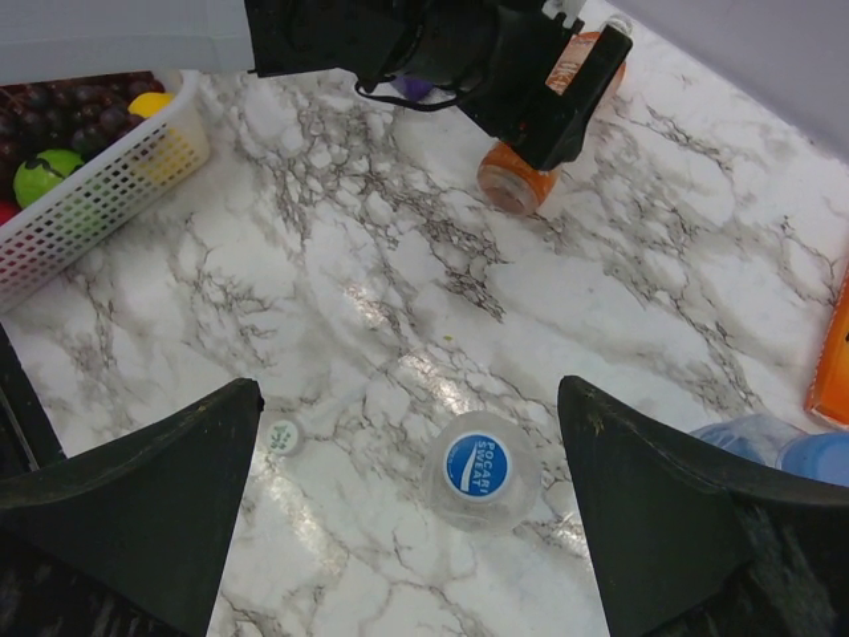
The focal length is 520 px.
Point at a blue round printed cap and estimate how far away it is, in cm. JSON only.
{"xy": [475, 467], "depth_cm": 20.9}
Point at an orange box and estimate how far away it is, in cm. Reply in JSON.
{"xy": [827, 401], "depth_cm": 37.5}
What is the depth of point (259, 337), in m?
0.480
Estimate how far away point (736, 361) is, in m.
0.414
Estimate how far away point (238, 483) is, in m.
0.132
